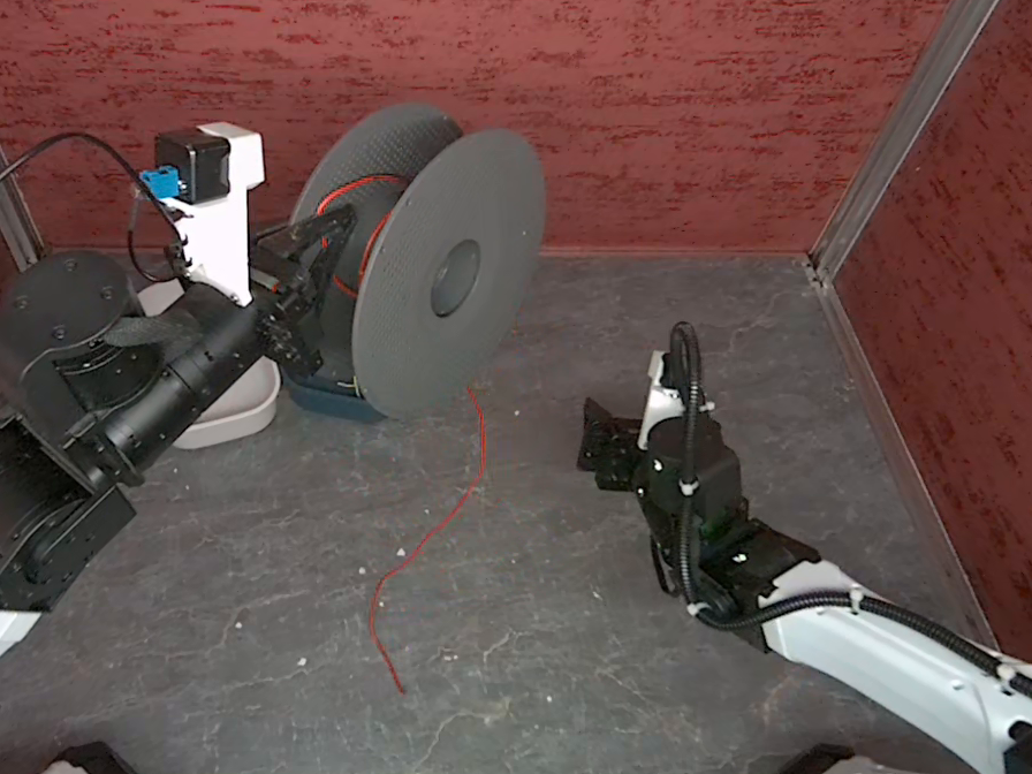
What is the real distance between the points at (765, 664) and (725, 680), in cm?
4.9
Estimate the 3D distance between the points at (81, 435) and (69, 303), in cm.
6.4
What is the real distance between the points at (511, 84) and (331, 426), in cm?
48.1
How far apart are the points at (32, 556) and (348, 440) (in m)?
0.661
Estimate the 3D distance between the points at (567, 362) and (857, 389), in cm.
38.1
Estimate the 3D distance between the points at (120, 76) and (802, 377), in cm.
96.2
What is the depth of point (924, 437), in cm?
106.0
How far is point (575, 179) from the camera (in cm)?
115.6
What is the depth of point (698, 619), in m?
0.625
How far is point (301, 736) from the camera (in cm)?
82.5
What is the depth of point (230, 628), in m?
0.890
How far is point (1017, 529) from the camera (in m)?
0.902
